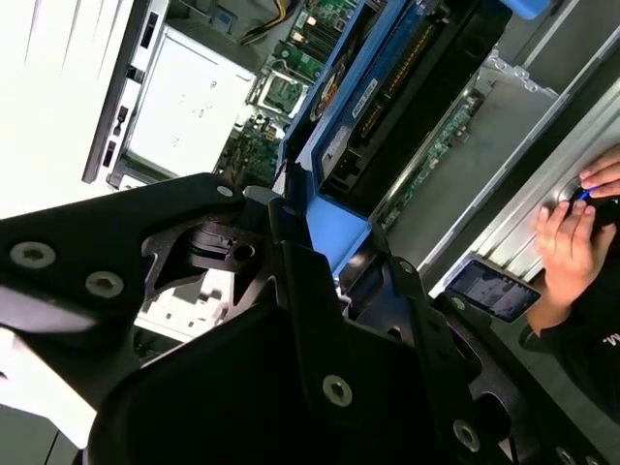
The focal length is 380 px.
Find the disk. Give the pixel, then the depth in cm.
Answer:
[388,107], 12.2 cm

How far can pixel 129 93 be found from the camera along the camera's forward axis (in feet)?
1.02

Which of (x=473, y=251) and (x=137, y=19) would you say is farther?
(x=473, y=251)

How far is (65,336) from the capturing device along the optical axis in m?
0.06

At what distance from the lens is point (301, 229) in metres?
0.11

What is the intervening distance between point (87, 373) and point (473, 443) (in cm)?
6.9

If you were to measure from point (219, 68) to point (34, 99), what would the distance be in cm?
15.4

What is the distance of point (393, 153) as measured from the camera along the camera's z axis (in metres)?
0.13

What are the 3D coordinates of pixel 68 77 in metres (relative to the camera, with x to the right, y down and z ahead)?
(-0.192, -0.122, 0.302)

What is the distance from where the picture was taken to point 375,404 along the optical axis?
72 mm

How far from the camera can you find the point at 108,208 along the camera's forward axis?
3.17 inches

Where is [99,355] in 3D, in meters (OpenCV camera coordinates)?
(-0.036, 0.021, 0.065)

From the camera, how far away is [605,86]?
31.2 centimetres

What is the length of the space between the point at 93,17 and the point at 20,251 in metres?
0.29

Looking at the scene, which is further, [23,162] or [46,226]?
[23,162]

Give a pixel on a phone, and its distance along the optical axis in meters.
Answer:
[490,289], 0.624 meters

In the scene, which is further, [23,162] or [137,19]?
[23,162]

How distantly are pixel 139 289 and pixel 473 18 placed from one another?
114 mm

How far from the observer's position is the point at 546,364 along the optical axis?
184.6 centimetres
